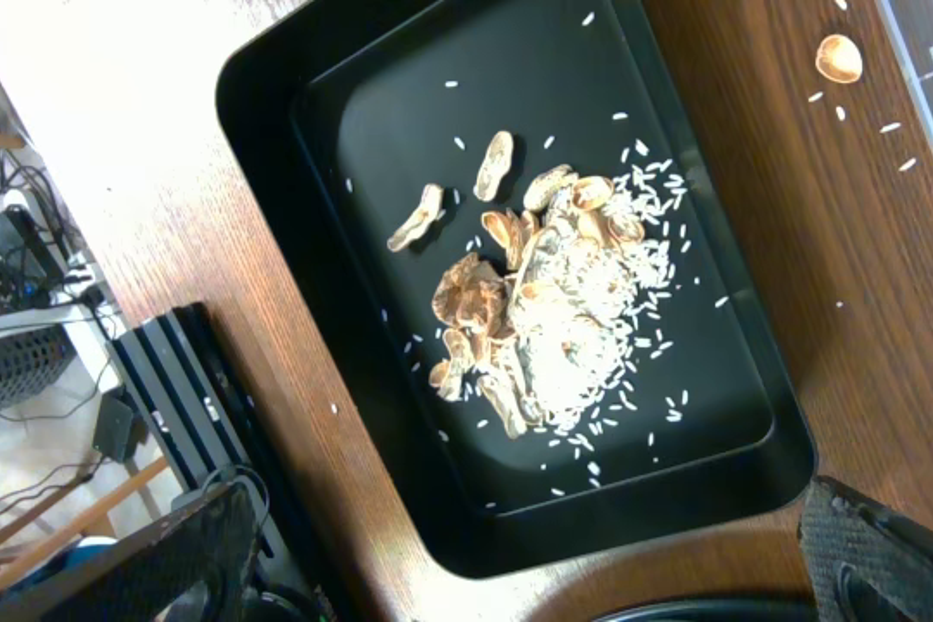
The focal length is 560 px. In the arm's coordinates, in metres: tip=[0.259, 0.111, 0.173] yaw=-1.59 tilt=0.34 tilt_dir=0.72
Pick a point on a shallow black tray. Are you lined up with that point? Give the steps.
Shallow black tray: at (337, 109)
Spot straight below the gripper: (619, 310)
Offset right in the image: about -0.143 m
Offset up in the image: about 0.094 m
Image right, in the arm's axes = (cos(yaw), sin(yaw)) = (cos(-1.59), sin(-1.59)) = (-0.019, -1.000)
Image up, in the arm's axes = (-sin(yaw), cos(yaw)) = (1.000, -0.019)
Move = offset right * image right + offset up * image up = -0.143 * (-0.019, -1.000) + 0.094 * (1.000, -0.019) = (0.097, 0.141) m
New position = tip + move = (0.259, 0.111) + (0.097, 0.141) = (0.356, 0.252) m
Distance to move = sqrt(0.097^2 + 0.141^2) = 0.171 m
Lined up (within 0.02 m)? 0.171 >= 0.02, so no
